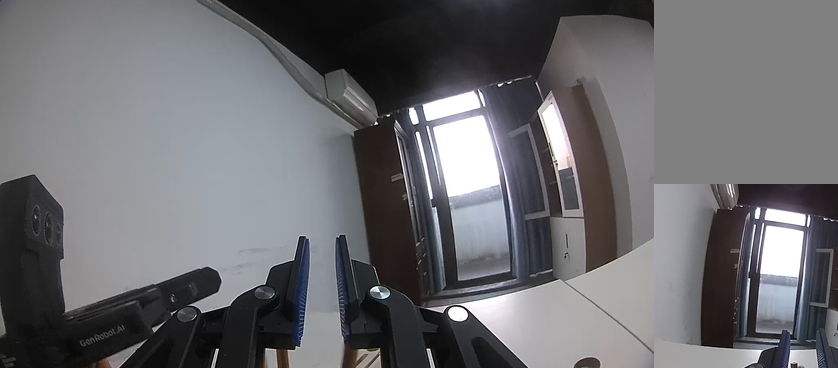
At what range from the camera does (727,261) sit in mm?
2103

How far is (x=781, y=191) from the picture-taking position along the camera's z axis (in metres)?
2.707

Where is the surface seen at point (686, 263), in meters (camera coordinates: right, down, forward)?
(-0.545, -0.119, 1.564)

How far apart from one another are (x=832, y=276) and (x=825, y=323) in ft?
2.604

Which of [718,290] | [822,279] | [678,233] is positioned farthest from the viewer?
[822,279]

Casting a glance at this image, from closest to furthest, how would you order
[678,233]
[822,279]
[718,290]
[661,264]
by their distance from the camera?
[661,264], [678,233], [718,290], [822,279]

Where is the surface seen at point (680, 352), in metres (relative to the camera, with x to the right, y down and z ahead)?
(-0.292, 0.297, 0.663)

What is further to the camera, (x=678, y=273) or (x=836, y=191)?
(x=836, y=191)

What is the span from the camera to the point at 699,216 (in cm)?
167.8

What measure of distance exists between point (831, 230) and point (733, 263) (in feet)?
6.357

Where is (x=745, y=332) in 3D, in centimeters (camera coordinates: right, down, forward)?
(-3.2, 98.2, 306.2)

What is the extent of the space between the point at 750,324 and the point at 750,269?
0.949m

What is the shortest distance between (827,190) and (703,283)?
2.265m

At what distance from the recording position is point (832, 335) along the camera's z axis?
2288 mm

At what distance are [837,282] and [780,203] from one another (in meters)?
1.647

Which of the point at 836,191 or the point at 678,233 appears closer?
the point at 678,233

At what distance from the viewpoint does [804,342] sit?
2.760 meters

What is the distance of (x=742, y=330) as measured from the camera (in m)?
2.973

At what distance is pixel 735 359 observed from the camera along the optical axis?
65.0 cm

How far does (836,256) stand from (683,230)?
7.353ft

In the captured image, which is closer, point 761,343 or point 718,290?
point 718,290

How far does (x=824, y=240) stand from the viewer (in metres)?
2.868

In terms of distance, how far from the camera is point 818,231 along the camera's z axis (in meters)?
2.900
